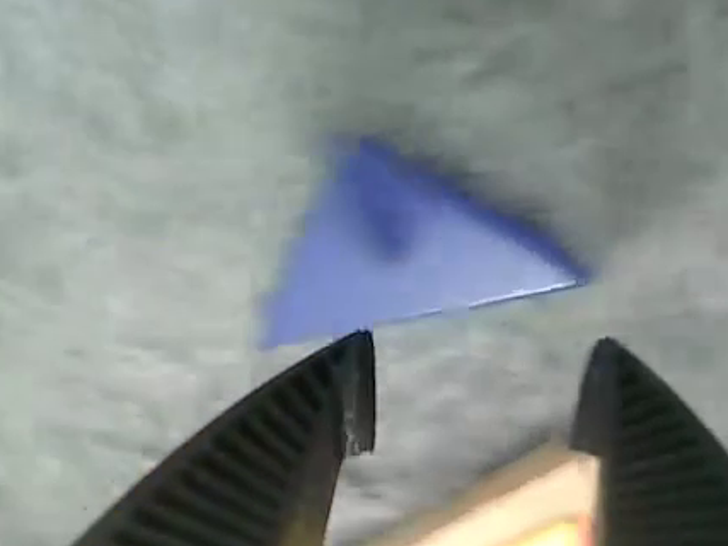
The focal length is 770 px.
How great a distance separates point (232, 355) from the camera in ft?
0.571

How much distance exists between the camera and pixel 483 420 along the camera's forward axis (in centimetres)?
16.4

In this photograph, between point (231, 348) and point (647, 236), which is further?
point (231, 348)

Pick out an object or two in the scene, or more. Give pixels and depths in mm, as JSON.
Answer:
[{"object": "blue-purple triangle", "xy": [406, 251], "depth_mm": 149}]

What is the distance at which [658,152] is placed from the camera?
13.3cm

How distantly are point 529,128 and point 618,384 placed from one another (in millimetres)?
51

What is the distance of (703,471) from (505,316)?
0.063 metres

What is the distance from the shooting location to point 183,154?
0.159m

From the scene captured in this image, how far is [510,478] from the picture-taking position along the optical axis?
0.526ft

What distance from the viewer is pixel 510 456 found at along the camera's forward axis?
0.165 metres

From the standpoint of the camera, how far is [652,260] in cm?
14.1

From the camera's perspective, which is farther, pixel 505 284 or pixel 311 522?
pixel 505 284

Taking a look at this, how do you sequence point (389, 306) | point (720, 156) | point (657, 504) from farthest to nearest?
point (389, 306) > point (720, 156) > point (657, 504)

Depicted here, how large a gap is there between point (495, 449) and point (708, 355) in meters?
0.048

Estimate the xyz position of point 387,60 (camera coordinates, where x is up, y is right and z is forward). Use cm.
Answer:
(3.9, 0.4, 13.9)

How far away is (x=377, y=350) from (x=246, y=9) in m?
0.073

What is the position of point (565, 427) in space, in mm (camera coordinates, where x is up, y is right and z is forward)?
(-32, 41, 159)

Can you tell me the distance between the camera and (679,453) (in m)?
0.097
